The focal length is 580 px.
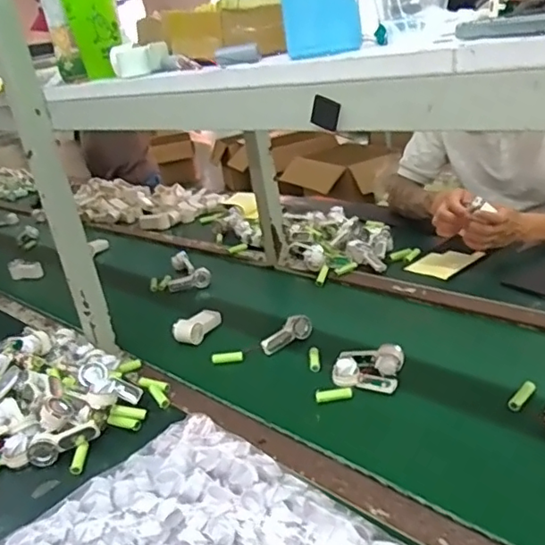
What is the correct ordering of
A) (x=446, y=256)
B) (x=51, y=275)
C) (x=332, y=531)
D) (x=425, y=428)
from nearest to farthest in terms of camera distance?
(x=332, y=531)
(x=425, y=428)
(x=446, y=256)
(x=51, y=275)

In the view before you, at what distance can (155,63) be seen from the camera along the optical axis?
2.424ft

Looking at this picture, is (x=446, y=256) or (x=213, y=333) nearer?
(x=213, y=333)

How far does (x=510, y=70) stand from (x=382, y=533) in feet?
1.40

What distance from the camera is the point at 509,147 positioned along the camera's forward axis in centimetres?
126.1

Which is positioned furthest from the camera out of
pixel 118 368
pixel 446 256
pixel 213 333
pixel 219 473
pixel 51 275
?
pixel 51 275

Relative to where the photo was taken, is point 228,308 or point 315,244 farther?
point 315,244

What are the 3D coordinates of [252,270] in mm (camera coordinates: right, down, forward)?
(-46, -5, 1310)

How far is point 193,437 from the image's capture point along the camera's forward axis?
26.45 inches

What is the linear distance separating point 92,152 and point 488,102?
7.492ft

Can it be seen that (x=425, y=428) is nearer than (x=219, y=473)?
No

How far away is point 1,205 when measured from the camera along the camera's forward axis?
8.819 ft

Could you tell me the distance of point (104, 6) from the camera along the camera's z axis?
744mm

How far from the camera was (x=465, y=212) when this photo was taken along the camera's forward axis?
106.5cm

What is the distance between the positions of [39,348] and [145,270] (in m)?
0.65

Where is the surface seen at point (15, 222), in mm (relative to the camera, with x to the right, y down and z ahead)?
(-962, -186, 2156)

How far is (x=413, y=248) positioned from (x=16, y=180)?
210.1 centimetres

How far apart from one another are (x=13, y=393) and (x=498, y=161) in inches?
42.36

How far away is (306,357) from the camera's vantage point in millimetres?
919

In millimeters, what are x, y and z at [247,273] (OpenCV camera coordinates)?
(-58, 3, 1301)

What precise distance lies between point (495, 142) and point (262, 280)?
599mm

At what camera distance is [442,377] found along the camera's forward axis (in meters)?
0.80

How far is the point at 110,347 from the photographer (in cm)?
99.8
